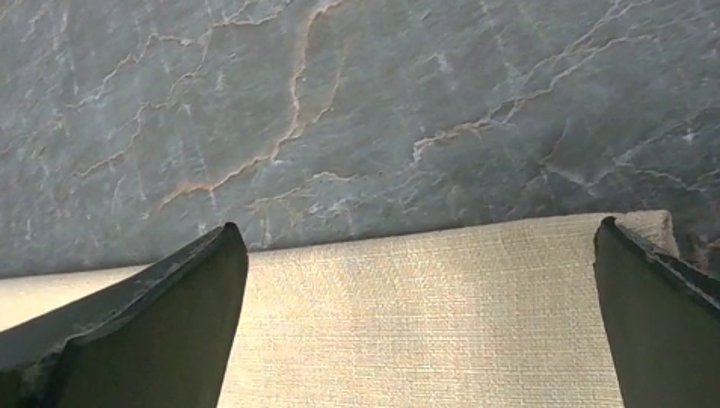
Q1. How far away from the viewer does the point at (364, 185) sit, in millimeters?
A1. 199

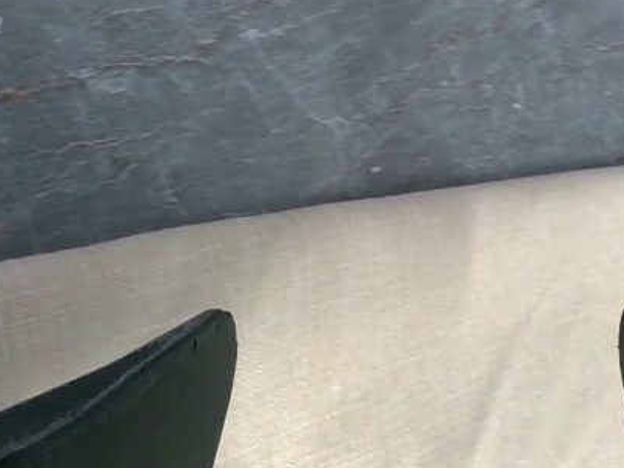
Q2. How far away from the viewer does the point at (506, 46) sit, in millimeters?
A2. 246

